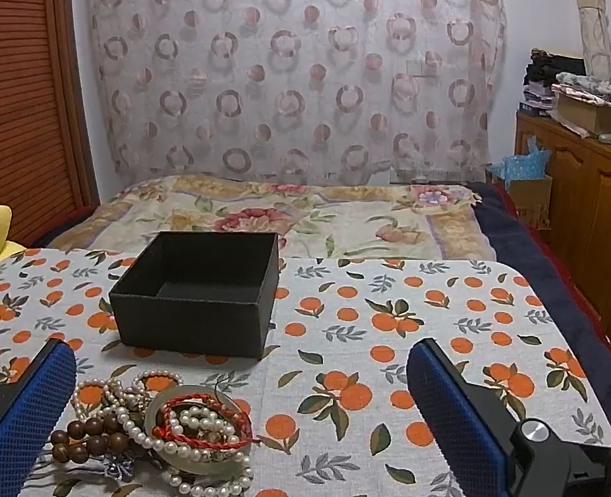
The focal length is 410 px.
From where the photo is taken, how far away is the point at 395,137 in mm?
2134

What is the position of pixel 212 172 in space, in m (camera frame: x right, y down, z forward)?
(-0.526, -0.433, 2.268)

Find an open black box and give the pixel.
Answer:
(198,294)

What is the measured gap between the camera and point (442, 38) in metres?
1.863

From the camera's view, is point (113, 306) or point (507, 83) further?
point (507, 83)

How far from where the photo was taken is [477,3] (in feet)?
5.758

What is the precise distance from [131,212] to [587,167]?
70.63 inches

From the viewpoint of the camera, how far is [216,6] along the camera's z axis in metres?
1.857

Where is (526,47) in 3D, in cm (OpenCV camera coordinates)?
(128.9, -108.2, 185.3)

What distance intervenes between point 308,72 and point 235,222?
1.126m

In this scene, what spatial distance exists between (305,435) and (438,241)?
3.183ft

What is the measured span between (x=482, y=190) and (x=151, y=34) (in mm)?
1846

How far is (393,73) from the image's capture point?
6.522ft

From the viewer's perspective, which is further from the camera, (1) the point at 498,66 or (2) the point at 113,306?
(1) the point at 498,66

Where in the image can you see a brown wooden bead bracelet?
(91, 436)

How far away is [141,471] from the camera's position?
0.222 metres

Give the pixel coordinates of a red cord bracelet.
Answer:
(204, 423)

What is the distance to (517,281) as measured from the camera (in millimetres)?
425

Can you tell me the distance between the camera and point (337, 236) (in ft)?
3.926

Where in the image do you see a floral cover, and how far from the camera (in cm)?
(297, 214), 132.7 cm
